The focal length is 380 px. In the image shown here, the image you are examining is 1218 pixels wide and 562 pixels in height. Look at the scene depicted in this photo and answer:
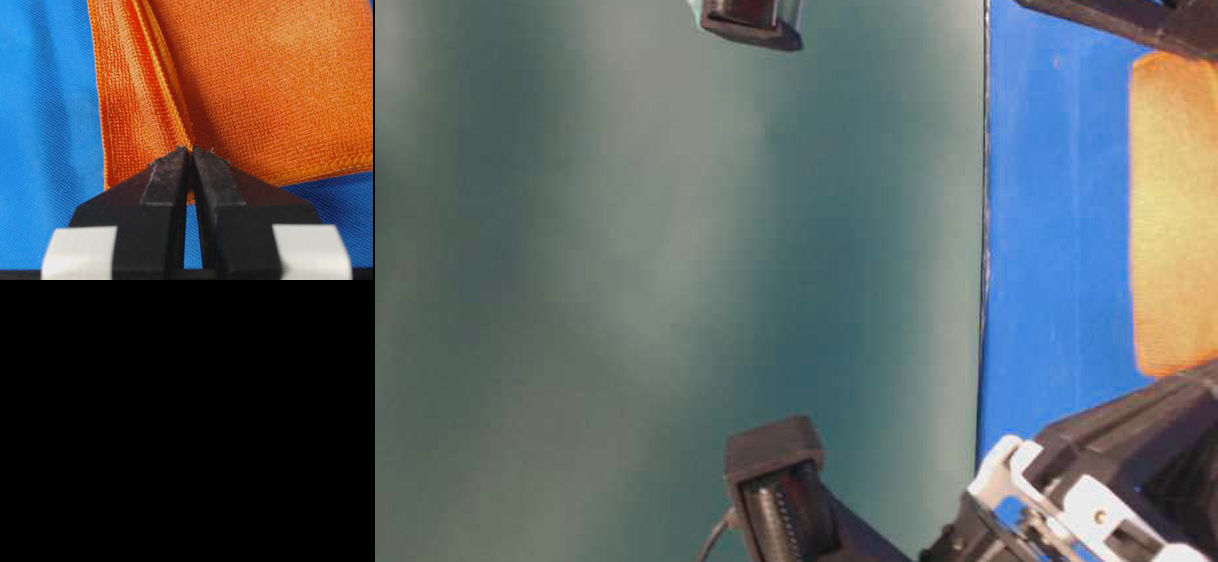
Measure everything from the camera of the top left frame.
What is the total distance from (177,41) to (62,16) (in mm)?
75

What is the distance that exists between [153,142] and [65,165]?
59mm

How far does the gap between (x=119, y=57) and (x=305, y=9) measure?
0.311 feet

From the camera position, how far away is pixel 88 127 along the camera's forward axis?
0.681 ft

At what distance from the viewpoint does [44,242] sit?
205mm

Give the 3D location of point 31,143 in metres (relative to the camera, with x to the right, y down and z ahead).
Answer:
(-0.087, -0.001, 0.215)

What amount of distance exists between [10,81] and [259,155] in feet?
0.494

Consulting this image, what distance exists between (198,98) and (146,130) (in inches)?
1.20

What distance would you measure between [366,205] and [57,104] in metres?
0.167

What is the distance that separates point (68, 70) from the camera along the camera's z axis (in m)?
0.215

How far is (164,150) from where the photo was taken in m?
0.177

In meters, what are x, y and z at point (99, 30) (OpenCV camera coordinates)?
(-0.044, -0.059, 0.196)

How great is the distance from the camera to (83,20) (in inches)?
8.46

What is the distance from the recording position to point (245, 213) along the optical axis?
83 millimetres

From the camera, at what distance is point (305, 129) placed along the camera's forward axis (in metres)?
0.178

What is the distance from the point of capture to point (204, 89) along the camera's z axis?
0.189 m

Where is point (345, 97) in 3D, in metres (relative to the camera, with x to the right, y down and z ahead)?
(0.075, -0.022, 0.176)

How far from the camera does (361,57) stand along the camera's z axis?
177mm
